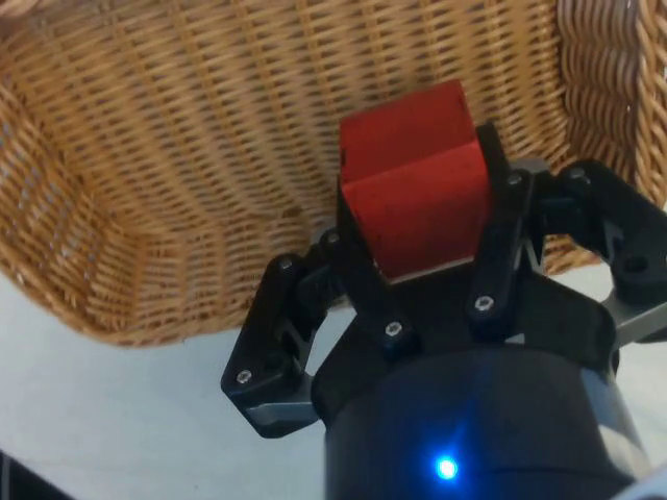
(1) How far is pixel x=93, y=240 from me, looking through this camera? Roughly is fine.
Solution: 13 in
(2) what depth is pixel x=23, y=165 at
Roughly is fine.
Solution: 12 in
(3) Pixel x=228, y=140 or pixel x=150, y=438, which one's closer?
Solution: Pixel x=228, y=140
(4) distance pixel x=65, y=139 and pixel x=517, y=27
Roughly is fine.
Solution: 8 in
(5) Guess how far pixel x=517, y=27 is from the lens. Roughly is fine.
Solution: 11 in
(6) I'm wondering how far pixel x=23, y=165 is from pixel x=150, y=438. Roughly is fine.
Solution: 12 in
